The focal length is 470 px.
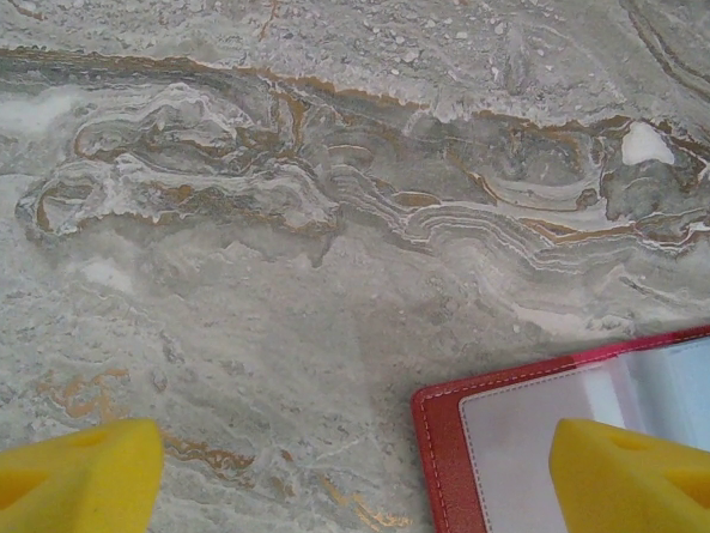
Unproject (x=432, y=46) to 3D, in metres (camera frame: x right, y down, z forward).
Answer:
(0.029, -0.084, 0.178)

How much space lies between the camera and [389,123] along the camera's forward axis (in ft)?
0.562

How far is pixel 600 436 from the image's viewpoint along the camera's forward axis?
8.0 cm

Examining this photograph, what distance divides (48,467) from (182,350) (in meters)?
0.083

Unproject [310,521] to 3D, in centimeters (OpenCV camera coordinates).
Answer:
(-1.4, 8.1, 14.7)

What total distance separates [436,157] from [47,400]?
15.2 cm

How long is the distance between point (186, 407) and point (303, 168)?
3.50 inches

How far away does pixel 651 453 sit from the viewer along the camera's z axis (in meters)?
0.074

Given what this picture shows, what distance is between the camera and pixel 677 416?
0.163 meters

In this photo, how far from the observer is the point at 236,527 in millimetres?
145

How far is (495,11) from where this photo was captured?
18.3 centimetres

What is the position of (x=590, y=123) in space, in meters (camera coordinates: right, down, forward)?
(0.090, -0.055, 0.180)

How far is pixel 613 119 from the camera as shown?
18.2 cm

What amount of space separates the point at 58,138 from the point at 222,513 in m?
0.135

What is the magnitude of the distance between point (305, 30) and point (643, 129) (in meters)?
0.135

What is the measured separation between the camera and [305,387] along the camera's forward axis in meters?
0.154

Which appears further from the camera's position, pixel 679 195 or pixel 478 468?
pixel 679 195

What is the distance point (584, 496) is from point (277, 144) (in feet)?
0.447

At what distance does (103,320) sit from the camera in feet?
0.492

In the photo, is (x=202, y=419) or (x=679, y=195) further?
(x=679, y=195)
